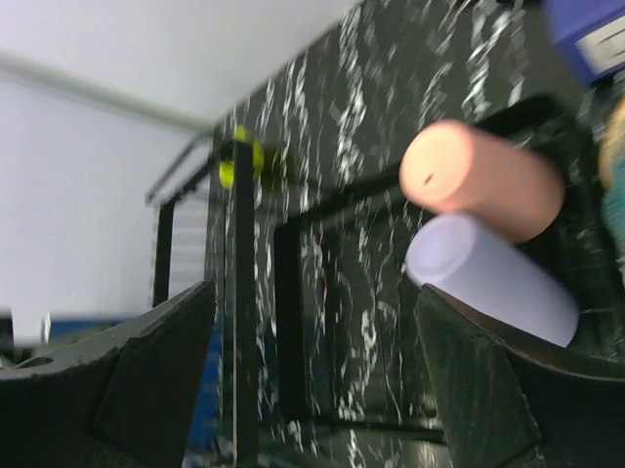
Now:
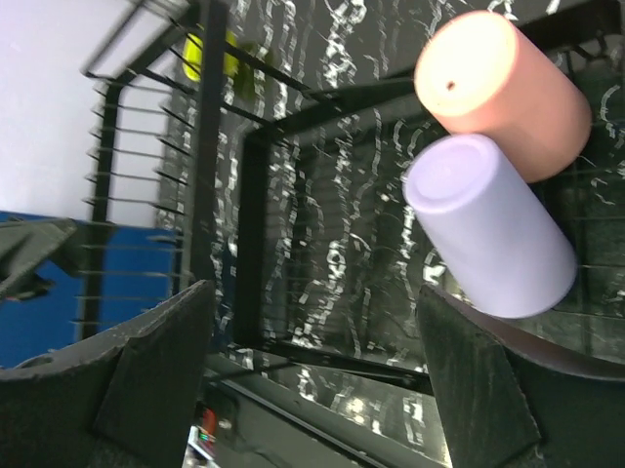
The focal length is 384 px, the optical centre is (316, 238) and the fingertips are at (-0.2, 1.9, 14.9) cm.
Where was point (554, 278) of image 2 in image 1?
[556, 324]
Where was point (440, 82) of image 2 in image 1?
[421, 176]
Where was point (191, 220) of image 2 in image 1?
[235, 305]
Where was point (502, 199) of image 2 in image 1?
[488, 261]
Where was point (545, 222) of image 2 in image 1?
[534, 277]
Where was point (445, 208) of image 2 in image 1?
[443, 274]
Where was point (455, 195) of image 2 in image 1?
[449, 263]
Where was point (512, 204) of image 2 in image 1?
[497, 265]
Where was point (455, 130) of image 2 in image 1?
[440, 210]
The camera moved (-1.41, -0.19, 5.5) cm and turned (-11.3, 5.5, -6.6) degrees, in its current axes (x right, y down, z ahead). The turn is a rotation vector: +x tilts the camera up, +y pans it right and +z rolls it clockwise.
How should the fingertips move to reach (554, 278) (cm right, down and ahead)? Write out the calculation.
Same point in image 1: (556, 324)
Lens distortion: small
Corrected for the turn = (556, 324) rotated by (11.3, -5.5, 6.6) degrees = (495, 267)
Shift in x = 495 - 554 = -59 px
Pixels from centre = 495 - 316 = 179 px
Depth = (focal length * move right - pixels from centre * move ahead) / shift = (384 * (-1.41) - 179 * 5.5) / (-59) = (-541.44 - 984.5) / (-59) = -1525.94 / (-59) = 25.9 cm
Right of the camera ≈ 16.3 cm
Down from the camera ≈ 2.7 cm
From the fingertips = (right, down, depth) - fingertips = (16.3, 2.7, 25.9) - (-0.2, 1.9, 14.9) = (16.5, 0.8, 11.0) cm
Is that point where the fingertips would close? no
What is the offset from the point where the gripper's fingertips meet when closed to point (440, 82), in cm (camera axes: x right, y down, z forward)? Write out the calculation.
Same point in image 1: (421, 176)
Lens distortion: small
Corrected for the turn = (421, 176) rotated by (11.3, -5.5, 6.6) degrees = (397, 108)
Shift in x = 397 - 440 = -43 px
Pixels from centre = 397 - 316 = 81 px
Depth = (focal length * move right - pixels from centre * move ahead) / shift = (384 * (-1.41) - 81 * 5.5) / (-43) = (-541.44 - 445.5) / (-43) = -986.94 / (-43) = 23.0 cm
Right of the camera = (x - centre x) * depth / focal length = (440 - 316) * 23.0 / 384 = 7.4 cm
Down from the camera = (y - centre y) * depth / focal length = (82 - 238) * 23.0 / 384 = -9.3 cm
From the fingertips = (right, down, depth) - fingertips = (7.4, -9.3, 23.0) - (-0.2, 1.9, 14.9) = (7.6, -11.2, 8.1) cm
Is that point where the fingertips would close? no
